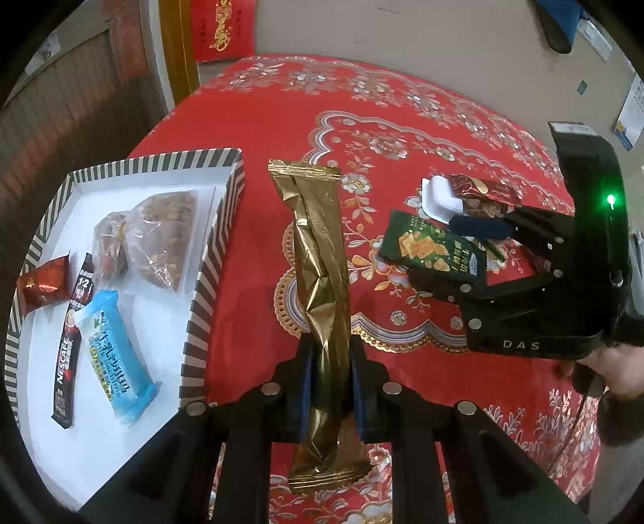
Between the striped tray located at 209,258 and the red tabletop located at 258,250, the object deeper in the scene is the red tabletop.
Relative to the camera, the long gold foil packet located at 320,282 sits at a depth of 0.111 metres.
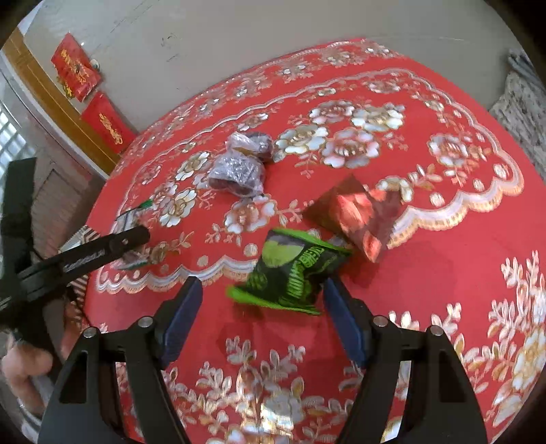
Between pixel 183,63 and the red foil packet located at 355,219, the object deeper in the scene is pixel 183,63.
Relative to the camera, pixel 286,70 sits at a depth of 0.359 metres.
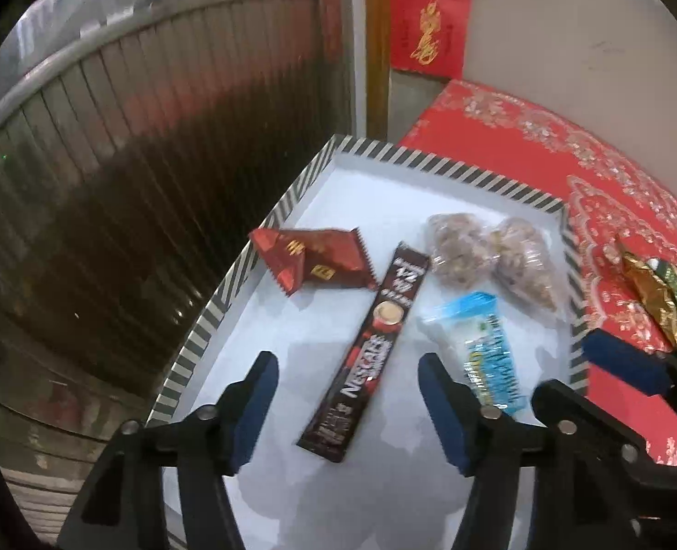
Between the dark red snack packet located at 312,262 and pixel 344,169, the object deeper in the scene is pixel 344,169.
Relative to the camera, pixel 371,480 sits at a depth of 0.121 metres.
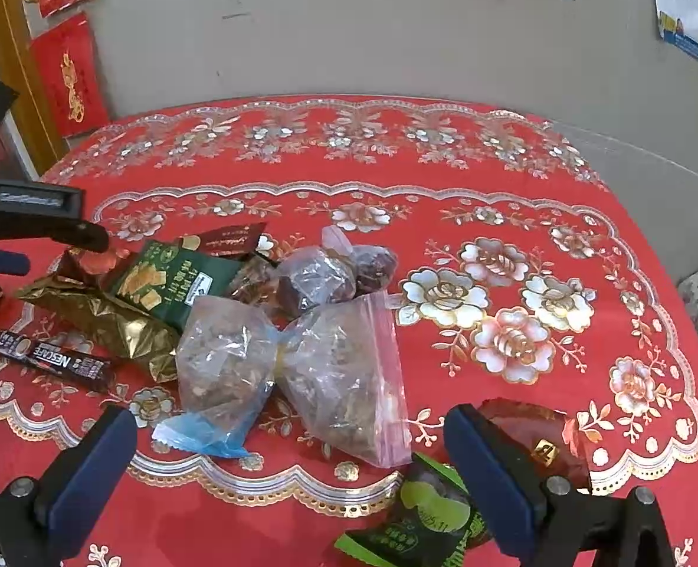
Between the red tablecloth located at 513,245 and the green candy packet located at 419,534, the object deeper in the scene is the red tablecloth.
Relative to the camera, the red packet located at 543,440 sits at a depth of 0.134 metres.
